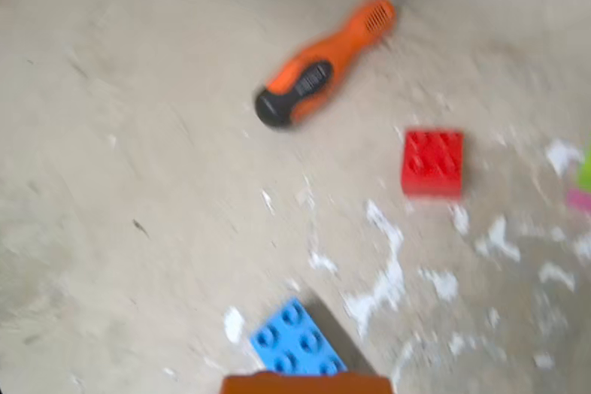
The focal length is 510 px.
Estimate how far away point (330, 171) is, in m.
0.31
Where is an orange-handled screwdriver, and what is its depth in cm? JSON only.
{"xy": [304, 82], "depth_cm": 30.8}
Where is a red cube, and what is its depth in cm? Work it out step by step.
Pixel: (430, 144)
Edges: (431, 196), (433, 129)
Size in the image = √((433 − 431)² + (196 − 129)²) = 67 px
True size ≈ 3.5 cm
Distance from the camera = focal length × true size / size in the image = 510 × 3.5 / 67 = 26.6 cm
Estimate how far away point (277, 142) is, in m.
0.33
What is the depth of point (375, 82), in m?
0.33
